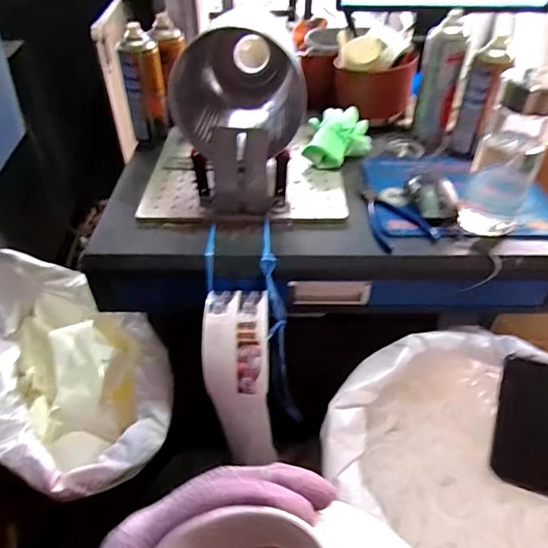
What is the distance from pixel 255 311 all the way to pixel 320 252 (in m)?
0.121

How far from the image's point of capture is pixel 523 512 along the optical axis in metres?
0.530

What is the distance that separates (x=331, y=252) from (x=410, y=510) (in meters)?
0.331

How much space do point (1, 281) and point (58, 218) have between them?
2.702ft

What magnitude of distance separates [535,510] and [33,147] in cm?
141.5

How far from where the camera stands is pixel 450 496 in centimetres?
55.4

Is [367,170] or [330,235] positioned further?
[367,170]

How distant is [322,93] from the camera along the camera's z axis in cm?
92.2

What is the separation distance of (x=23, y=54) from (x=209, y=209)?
0.994m

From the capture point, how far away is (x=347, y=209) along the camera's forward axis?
0.643 m

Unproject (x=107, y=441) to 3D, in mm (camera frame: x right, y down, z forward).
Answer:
(-270, 271, 724)

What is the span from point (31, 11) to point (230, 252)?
1314 millimetres

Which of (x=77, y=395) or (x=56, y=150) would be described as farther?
(x=56, y=150)

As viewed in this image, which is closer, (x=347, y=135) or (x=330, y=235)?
(x=330, y=235)

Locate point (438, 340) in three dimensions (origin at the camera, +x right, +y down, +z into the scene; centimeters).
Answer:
(22.8, 9.2, 61.9)

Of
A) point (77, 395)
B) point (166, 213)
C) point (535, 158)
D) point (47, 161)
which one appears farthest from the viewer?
point (47, 161)

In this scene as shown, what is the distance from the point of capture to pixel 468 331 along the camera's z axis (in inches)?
24.56

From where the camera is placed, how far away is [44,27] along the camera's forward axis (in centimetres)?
143.3

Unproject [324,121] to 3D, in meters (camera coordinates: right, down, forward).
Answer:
(0.083, -0.251, 0.738)

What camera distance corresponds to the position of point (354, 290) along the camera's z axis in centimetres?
60.8

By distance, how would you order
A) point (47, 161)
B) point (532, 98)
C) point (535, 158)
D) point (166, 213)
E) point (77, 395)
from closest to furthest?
point (532, 98)
point (535, 158)
point (166, 213)
point (77, 395)
point (47, 161)

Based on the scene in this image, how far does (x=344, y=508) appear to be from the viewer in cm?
23.0

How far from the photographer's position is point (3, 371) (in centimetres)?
69.8
